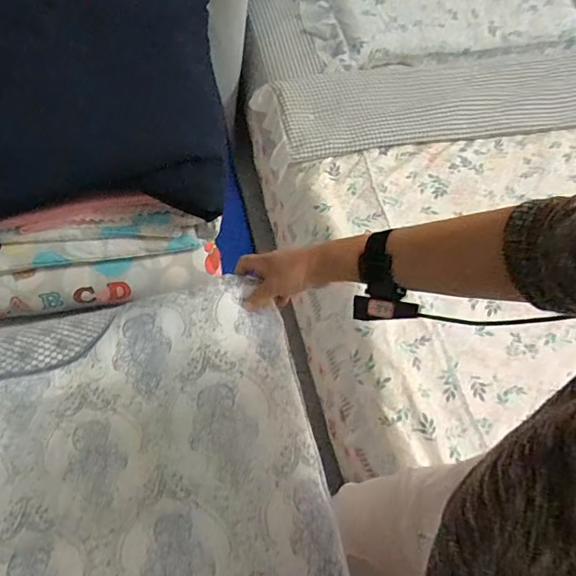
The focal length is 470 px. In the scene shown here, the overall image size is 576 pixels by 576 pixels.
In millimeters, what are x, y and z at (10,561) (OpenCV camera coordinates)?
(-293, 289, 442)

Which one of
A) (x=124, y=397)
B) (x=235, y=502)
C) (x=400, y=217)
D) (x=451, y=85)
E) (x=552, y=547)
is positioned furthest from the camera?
(x=451, y=85)

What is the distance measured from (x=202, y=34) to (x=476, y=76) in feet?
2.474

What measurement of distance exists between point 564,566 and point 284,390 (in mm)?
330

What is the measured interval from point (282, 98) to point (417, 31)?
388 mm

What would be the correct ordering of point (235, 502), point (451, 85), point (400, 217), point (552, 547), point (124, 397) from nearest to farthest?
point (552, 547) → point (235, 502) → point (124, 397) → point (400, 217) → point (451, 85)

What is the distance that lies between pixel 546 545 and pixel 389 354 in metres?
0.659

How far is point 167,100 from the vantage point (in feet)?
2.842

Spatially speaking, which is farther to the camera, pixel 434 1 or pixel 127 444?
pixel 434 1

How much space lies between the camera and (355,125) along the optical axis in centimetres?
116.6

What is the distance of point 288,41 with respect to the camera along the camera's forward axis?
128.3 centimetres

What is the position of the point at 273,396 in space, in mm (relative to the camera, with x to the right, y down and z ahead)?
(-23, 124, 543)

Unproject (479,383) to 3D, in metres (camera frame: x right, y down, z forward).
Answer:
(0.333, 0.176, 0.949)

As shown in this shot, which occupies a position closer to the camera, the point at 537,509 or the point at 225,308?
the point at 537,509

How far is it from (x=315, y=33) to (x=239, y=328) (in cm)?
102.6

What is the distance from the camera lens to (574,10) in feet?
4.559

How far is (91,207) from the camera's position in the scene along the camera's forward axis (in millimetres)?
598

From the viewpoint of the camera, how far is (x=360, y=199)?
108.8cm

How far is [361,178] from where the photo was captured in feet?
3.654

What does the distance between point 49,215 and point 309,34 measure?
979 mm

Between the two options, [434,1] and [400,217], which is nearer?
[400,217]

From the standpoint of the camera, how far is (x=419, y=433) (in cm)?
88.1

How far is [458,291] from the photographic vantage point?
1.724ft
